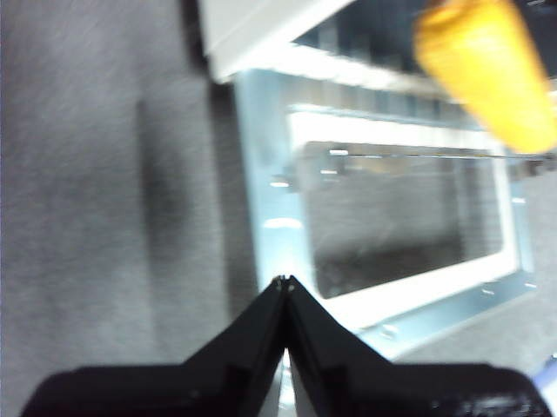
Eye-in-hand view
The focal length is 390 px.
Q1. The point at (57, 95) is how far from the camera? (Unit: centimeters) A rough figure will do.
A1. 18 cm

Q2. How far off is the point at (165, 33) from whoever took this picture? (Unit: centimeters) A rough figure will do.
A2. 22 cm

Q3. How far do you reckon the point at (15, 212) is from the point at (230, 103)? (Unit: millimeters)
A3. 124 mm

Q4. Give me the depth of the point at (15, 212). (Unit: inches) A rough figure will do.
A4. 7 in

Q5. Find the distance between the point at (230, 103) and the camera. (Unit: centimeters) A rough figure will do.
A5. 24 cm

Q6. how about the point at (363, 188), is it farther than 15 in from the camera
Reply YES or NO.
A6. NO

